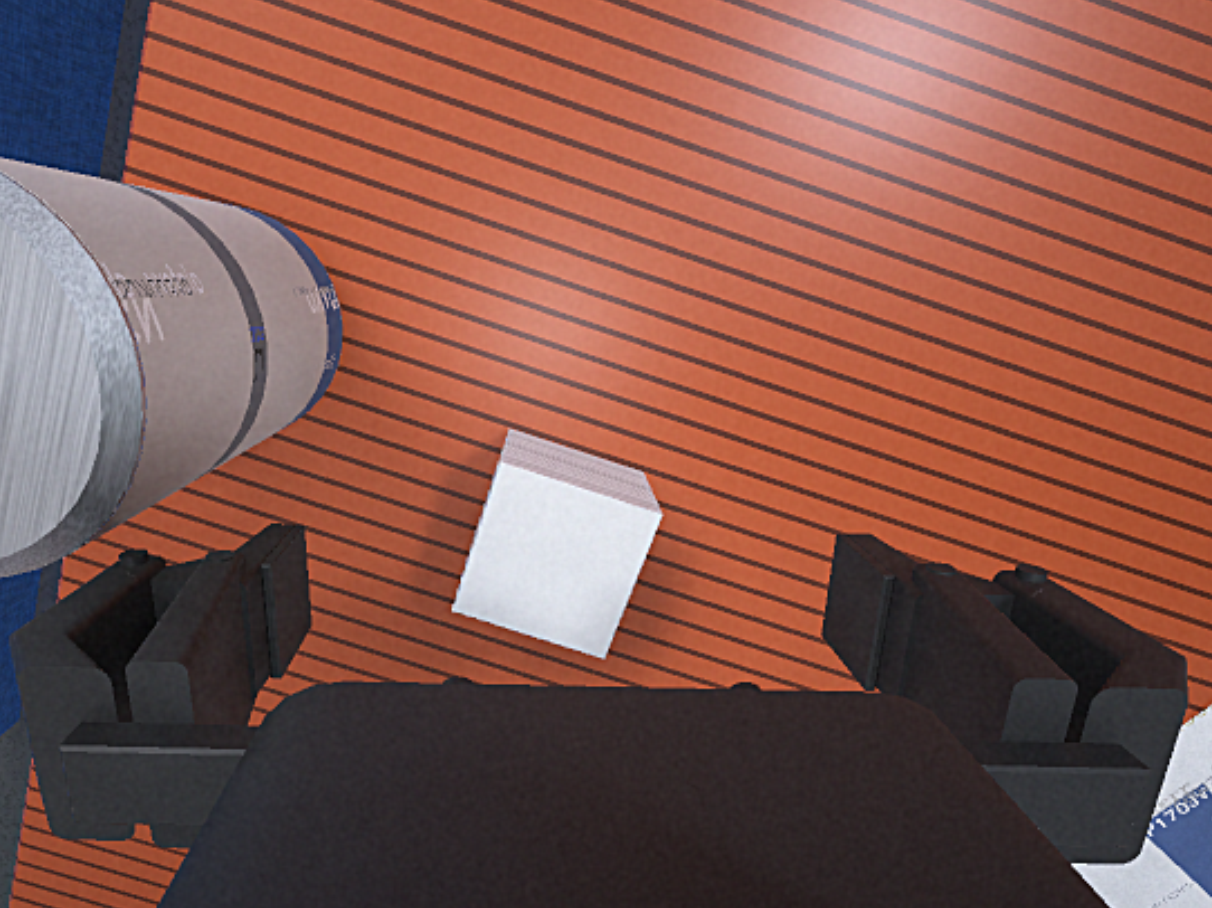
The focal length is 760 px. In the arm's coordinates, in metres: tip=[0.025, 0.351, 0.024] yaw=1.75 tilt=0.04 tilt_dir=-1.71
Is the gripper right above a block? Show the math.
Block: at (557, 544)
Spot straight below the gripper: (563, 521)
Error right in the picture: about -0.002 m
Error up in the picture: about -0.006 m
Picture right, in the arm's axes = (cos(yaw), sin(yaw)) = (cos(1.75), sin(1.75)) = (-0.178, 0.984)
Picture up, in the arm's axes = (-sin(yaw), cos(yaw)) = (-0.984, -0.178)
Move = error right * picture right + error up * picture up = -0.002 * (-0.178, 0.984) + (-0.006) * (-0.984, -0.178) = (0.006, -0.001) m
New position = tip + move = (0.025, 0.351) + (0.006, -0.001) = (0.031, 0.350) m
Distance to move = sqrt(0.006^2 + (-0.001)^2) = 0.006 m
Lined up (within 0.02 m)? 0.006 < 0.02, so yes
